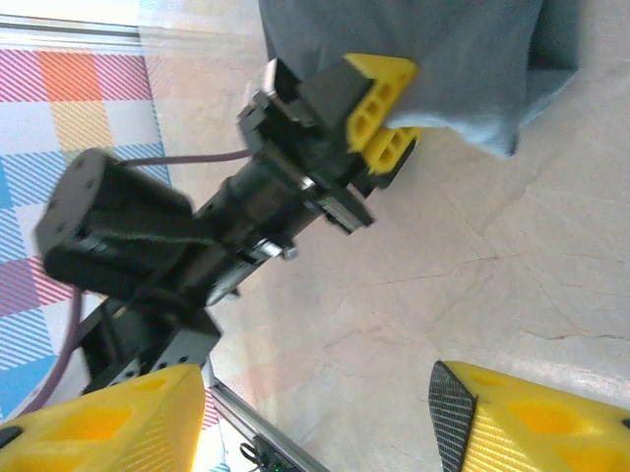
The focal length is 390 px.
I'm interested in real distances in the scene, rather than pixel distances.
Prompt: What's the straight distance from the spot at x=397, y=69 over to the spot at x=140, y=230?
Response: 160 mm

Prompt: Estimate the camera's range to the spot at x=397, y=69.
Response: 209 mm

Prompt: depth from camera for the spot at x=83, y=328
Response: 254 mm

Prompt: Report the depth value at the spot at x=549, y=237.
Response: 204 mm

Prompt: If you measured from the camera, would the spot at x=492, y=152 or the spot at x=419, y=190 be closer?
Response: The spot at x=492, y=152

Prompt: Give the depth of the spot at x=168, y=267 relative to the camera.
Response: 219 mm

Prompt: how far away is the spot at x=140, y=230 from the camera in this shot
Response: 194 mm

